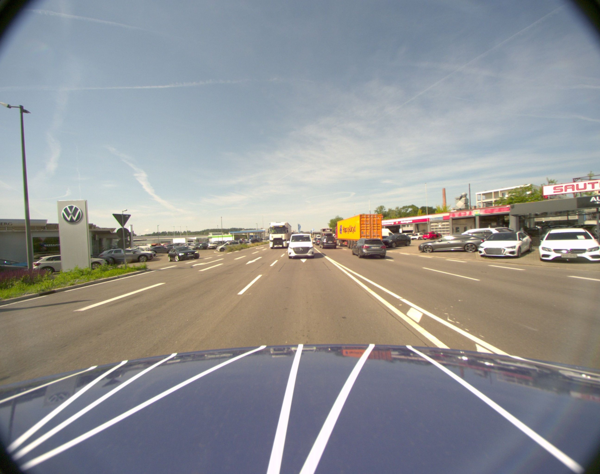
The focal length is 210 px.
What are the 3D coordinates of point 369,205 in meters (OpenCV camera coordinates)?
(20.57, -10.26, 63.21)

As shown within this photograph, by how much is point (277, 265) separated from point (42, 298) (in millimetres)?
9394

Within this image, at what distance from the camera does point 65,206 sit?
10706mm

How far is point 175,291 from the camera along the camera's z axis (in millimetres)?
7353

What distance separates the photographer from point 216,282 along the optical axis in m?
8.43

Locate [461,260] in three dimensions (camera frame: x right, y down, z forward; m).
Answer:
(10.60, 1.40, 13.94)

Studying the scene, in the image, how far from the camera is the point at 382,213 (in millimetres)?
21821

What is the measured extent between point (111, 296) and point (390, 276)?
10.2 meters

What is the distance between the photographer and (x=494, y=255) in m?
12.6

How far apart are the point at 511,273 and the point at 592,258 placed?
379 centimetres

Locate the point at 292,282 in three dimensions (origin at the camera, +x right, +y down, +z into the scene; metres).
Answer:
(-0.31, 1.61, 7.91)

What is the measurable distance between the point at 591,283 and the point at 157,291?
1496 cm

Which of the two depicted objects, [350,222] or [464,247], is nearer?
[464,247]

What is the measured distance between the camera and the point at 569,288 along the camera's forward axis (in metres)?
6.54

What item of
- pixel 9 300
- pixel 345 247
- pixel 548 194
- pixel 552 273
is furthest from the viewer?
pixel 345 247

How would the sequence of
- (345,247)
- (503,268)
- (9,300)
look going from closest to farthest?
(9,300) < (503,268) < (345,247)

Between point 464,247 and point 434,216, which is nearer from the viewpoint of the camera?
point 464,247

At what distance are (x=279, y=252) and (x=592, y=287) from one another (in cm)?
2047

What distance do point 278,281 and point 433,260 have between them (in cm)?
1187

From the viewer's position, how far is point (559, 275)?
8.55 m

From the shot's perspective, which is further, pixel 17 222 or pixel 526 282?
pixel 17 222

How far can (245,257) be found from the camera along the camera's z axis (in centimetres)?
1900

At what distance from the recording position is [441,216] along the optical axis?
43.1 metres
